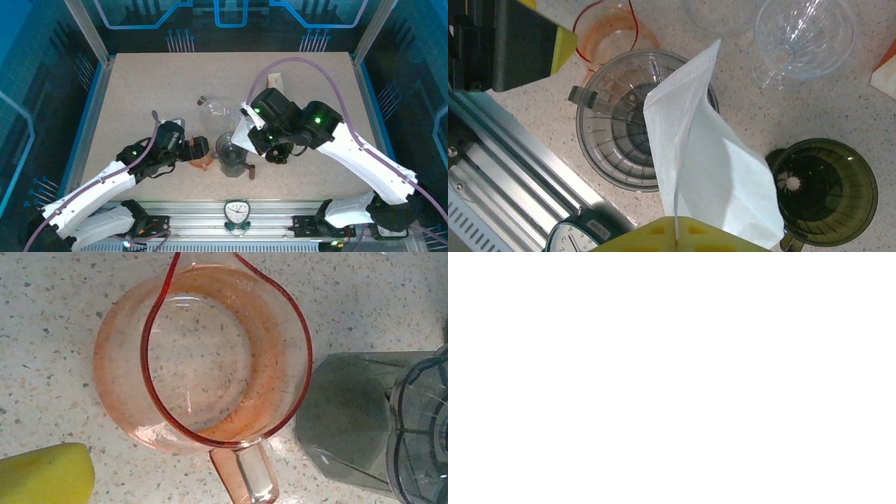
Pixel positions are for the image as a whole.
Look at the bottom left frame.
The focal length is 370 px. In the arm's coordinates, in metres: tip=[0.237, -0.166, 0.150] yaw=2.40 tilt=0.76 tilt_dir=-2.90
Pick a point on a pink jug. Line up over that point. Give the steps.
Pink jug: pixel (202, 360)
Spot straight below the gripper: (207, 437)
Offset right in the image ≈ 0.022 m
Offset up in the image ≈ 0.035 m
Image right, in the arm's axes = (cos(yaw), sin(yaw)) = (cos(2.40), sin(2.40)) = (-0.737, 0.675)
Image up, in the arm's axes = (-sin(yaw), cos(yaw)) = (-0.675, -0.737)
Move = offset right × image right + offset up × image up = 0.022 × (-0.737, 0.675) + 0.035 × (-0.675, -0.737) = (-0.040, -0.011) m
New position = tip + move = (0.237, -0.166) + (-0.040, -0.011) = (0.197, -0.177) m
Length of the move = √((-0.040)² + (-0.011)²) = 0.041 m
Lined up before moving (within 0.02 m)? 0.041 ≥ 0.02, so no
